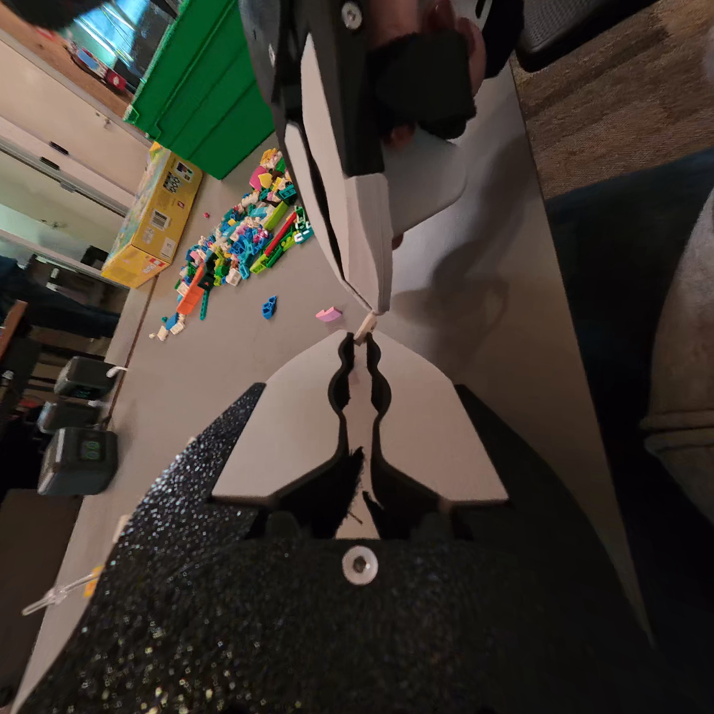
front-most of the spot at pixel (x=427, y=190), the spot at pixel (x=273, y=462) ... the spot at pixel (x=273, y=462)
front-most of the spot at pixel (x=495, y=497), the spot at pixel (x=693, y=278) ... the spot at pixel (x=495, y=497)
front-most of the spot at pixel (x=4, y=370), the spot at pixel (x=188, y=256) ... the spot at pixel (x=188, y=256)
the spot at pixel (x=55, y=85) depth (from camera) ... 345.9 cm
